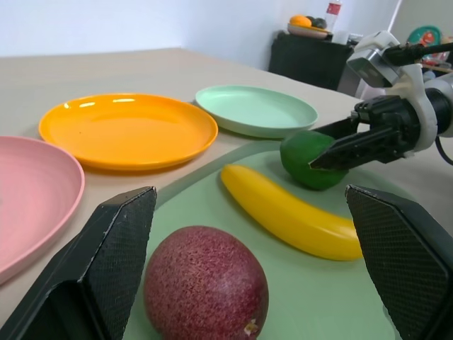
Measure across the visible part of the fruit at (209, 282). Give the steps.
Actual size ≈ 6.0 cm
Opposite edges: (144, 282), (266, 282)
Size in the image = 266 − 144 = 122 px
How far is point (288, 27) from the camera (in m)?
1.305
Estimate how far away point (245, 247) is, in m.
0.145
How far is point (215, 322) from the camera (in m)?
0.115
